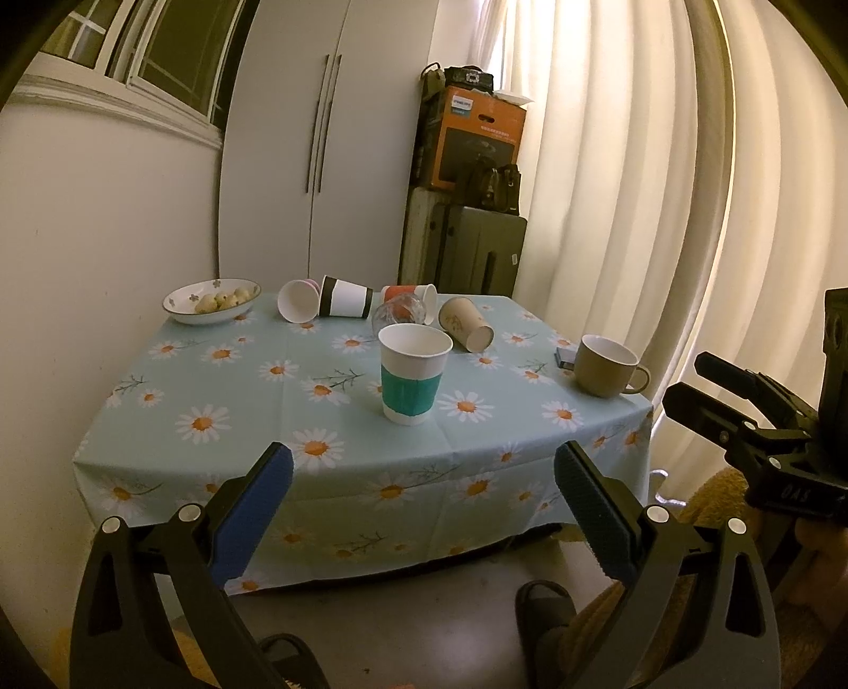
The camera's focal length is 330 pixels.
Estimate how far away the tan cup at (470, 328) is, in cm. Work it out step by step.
Actual size ~ 10.3 cm
Opposite edges: (444, 302), (488, 346)
Apparent size = sqrt((488 - 444)**2 + (346 - 302)**2) = 62 px
Depth = focal length * actual size / apparent size = 330 * 10.3 / 62 = 54.8 cm
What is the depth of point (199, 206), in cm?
110.1
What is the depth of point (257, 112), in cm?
112.7
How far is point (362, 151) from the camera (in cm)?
141.5
